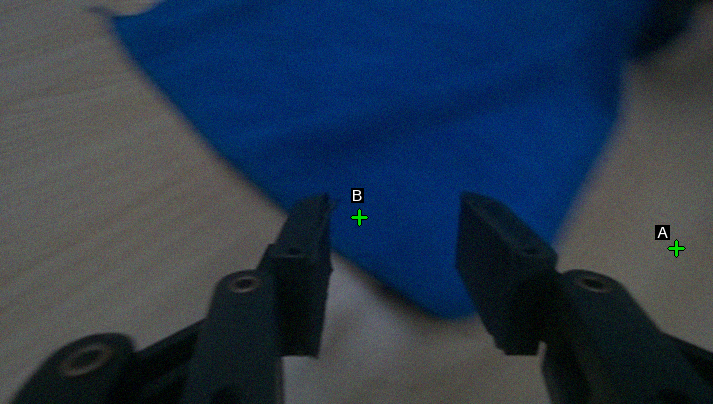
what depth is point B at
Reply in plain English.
The camera is 15.9 centimeters from point B.

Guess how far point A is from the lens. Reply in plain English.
Point A sits about 15.7 centimeters away.

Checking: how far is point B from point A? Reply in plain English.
Estimated: 13.8 centimeters.

